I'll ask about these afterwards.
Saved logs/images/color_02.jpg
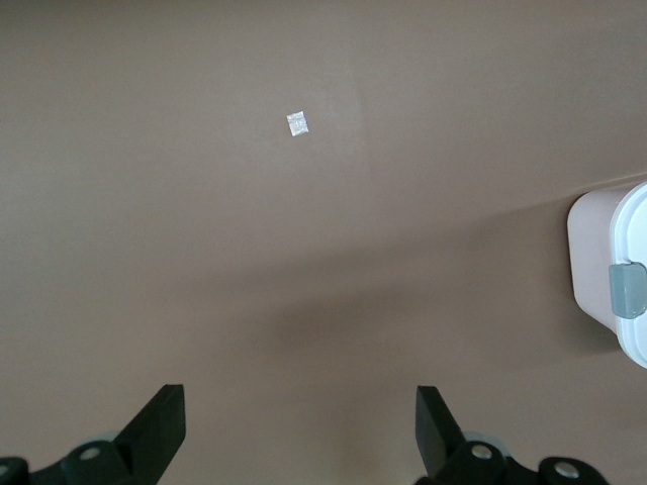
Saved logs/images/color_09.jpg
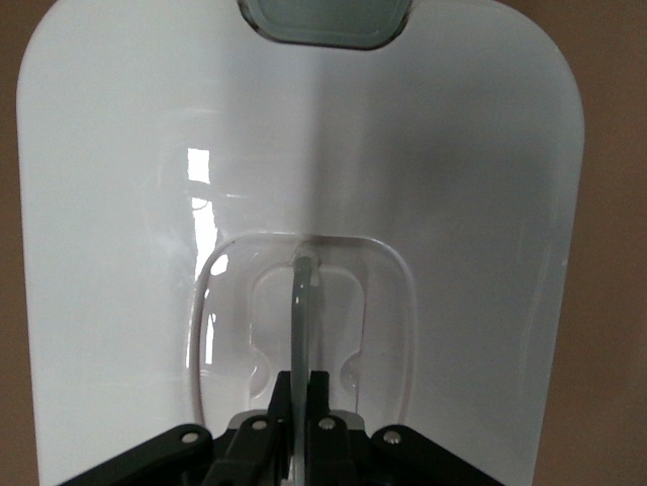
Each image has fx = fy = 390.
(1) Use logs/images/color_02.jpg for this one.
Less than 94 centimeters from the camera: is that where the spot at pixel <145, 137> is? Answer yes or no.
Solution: yes
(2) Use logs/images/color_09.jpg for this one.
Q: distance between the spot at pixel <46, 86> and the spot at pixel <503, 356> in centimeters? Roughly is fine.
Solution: The spot at pixel <503, 356> lies at a distance from the spot at pixel <46, 86> of about 23 centimeters.
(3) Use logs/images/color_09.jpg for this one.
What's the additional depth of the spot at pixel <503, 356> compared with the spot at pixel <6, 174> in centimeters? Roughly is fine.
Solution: The difference in camera distance, the spot at pixel <503, 356> minus the spot at pixel <6, 174>, is 3 centimeters.
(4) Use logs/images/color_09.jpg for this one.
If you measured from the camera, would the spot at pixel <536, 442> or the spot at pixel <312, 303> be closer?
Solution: Measured from the camera, the closer of the spot at pixel <536, 442> and the spot at pixel <312, 303> is the spot at pixel <312, 303>.
